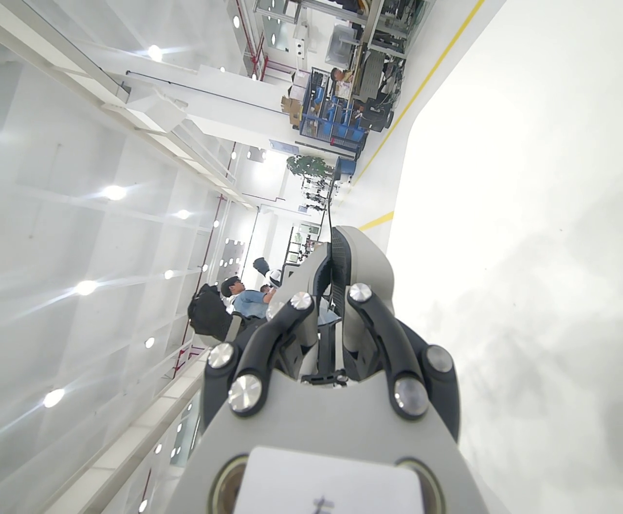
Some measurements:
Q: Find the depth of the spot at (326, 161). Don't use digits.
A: five hundred sixty-eight centimetres
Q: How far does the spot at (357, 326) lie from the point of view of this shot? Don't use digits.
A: eight centimetres
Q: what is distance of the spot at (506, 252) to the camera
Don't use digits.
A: twenty-two centimetres
